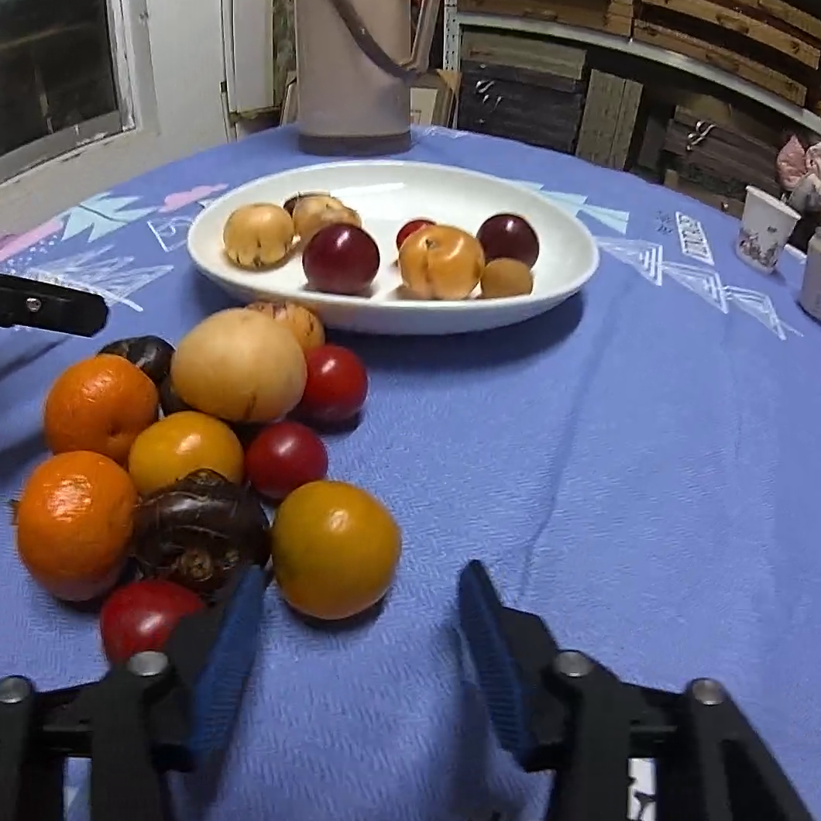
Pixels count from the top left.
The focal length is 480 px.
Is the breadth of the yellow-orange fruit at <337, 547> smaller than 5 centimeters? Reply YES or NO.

YES

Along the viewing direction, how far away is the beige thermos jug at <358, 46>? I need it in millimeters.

It's roughly 411 millimeters from the lens.

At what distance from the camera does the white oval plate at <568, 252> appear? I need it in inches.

10.4 inches.

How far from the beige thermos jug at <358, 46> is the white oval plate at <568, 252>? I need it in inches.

The distance is about 16.0 inches.

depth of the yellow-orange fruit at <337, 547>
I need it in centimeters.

It's 11.9 centimeters away.

